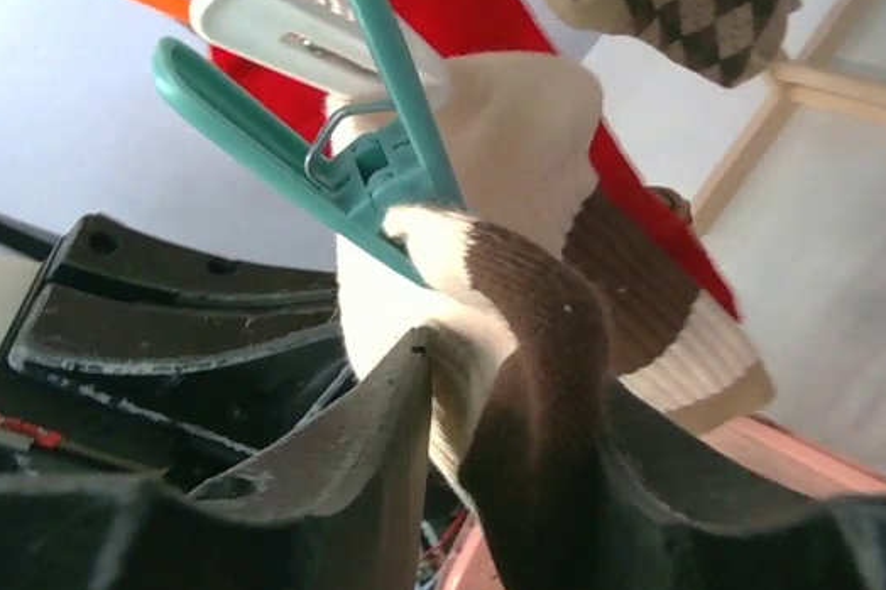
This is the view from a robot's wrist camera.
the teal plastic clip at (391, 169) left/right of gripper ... left
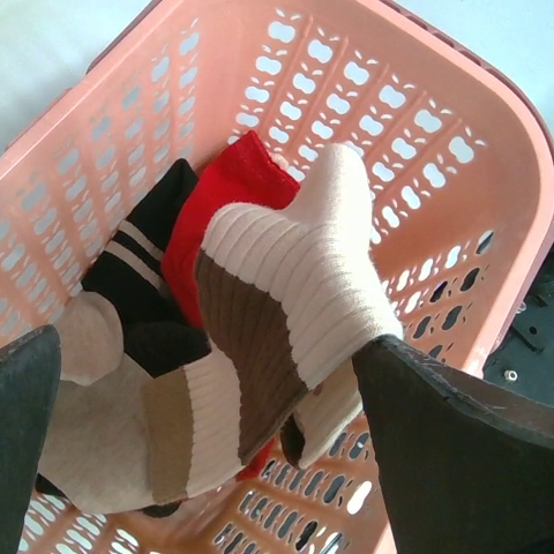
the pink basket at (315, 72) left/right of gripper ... right
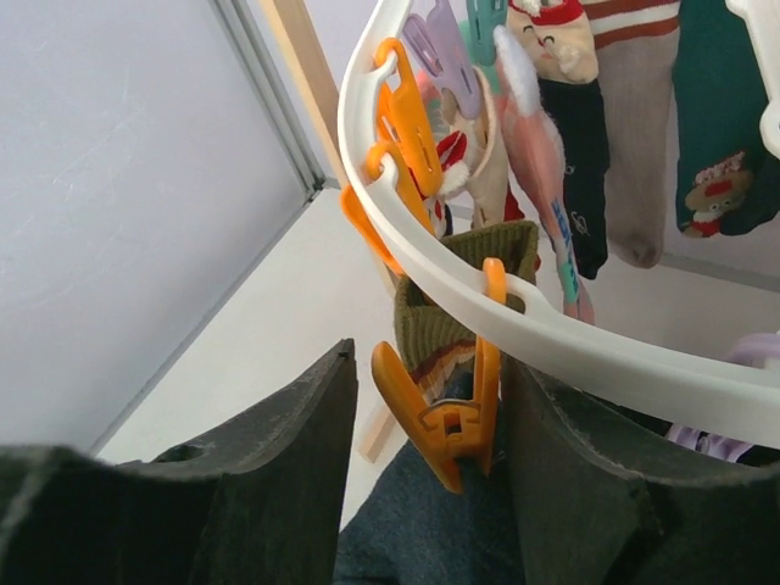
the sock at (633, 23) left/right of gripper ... right
